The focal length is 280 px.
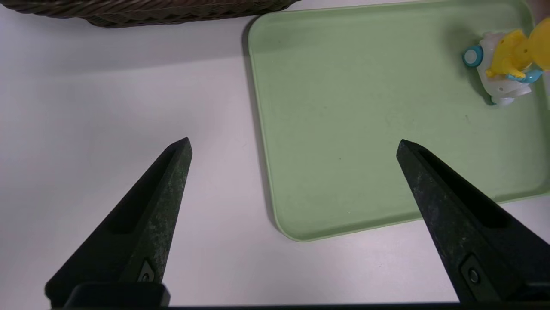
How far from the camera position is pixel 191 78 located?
0.33m

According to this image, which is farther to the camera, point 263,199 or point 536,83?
point 536,83

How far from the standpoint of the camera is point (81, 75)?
313mm

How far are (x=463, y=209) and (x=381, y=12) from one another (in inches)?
13.75

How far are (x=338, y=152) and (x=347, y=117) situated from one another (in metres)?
0.04

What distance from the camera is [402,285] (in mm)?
336

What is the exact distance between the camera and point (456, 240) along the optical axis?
85 millimetres

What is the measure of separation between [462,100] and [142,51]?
0.41 meters

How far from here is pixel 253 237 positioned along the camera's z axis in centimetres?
32.1

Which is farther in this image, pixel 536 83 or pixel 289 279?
pixel 536 83

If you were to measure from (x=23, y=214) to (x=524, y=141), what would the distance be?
2.015 ft

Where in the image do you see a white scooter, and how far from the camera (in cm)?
(507, 64), 31.5 cm

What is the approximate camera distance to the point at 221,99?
0.33 m

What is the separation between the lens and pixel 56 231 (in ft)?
0.98

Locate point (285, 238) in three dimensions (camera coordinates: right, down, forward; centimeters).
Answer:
(1.3, 9.6, 32.5)

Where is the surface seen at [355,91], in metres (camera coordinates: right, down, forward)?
(0.102, -0.082, 0.347)

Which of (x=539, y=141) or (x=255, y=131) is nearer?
(x=255, y=131)

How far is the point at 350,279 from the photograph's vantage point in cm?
32.9

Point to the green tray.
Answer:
(365,129)

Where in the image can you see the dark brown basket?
(150, 10)
